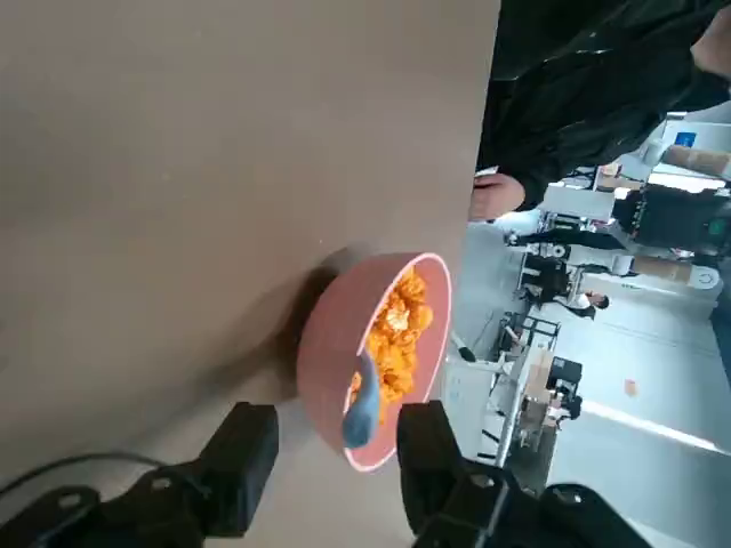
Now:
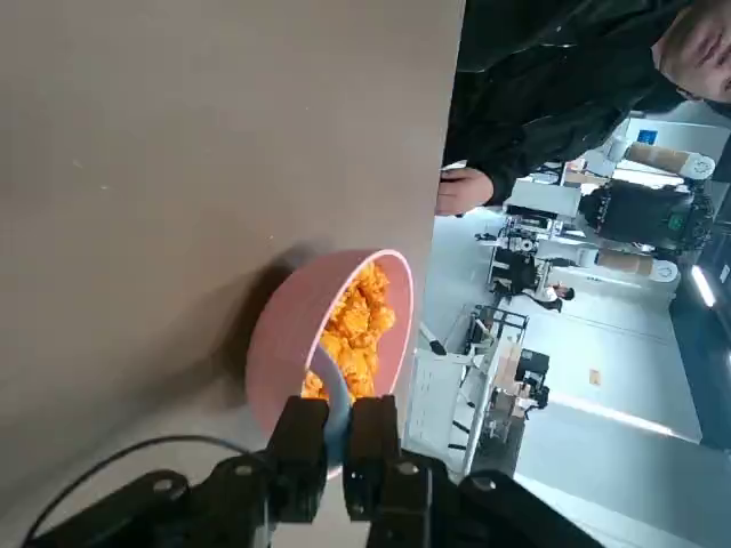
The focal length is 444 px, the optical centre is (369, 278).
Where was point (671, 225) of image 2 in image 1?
[711, 230]
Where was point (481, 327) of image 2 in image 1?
[510, 334]
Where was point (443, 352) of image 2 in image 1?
[473, 358]
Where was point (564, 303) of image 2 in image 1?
[598, 310]
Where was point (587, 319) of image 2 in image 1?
[622, 327]
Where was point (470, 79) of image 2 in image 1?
[502, 86]
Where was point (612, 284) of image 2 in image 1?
[648, 292]
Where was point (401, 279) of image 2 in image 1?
[440, 281]
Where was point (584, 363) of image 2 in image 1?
[619, 373]
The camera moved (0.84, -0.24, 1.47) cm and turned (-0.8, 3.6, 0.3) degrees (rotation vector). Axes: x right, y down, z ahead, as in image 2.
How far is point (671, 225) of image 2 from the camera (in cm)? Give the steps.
In image 1: (711, 230)
Lens distortion: small
Corrected for the turn = (711, 230) rotated by (0.8, -3.6, -0.3) degrees = (669, 224)
Parallax in x = 669 − 671 = -2 px, too small to triangulate
Depth by eye ≈ 169.4 cm
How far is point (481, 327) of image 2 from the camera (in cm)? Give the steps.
In image 1: (510, 334)
Lens distortion: small
Corrected for the turn = (510, 334) rotated by (0.8, -3.6, -0.3) degrees = (480, 326)
Parallax in x = 480 − 481 = -1 px, too small to triangulate
Depth by eye ≈ 619.5 cm
